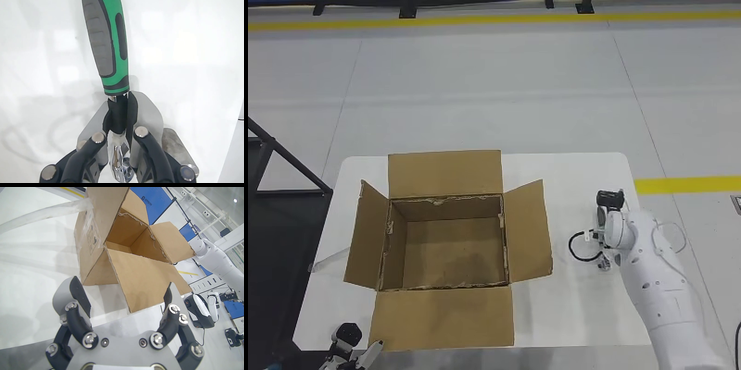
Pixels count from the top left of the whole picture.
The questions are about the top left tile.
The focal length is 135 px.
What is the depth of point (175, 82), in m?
0.137
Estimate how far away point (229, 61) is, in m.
0.130
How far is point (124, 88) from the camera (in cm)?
10.4
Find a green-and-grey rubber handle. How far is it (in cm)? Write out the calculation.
Position in the image: (104, 32)
Opposite edges: (87, 31), (124, 23)
Span in the image = √((124 − 87)² + (31 − 23)²) = 38 px
Real span ≈ 2.6 cm
Depth = focal length × real span / span in the image = 135 × 2.6 / 38 = 9.2 cm
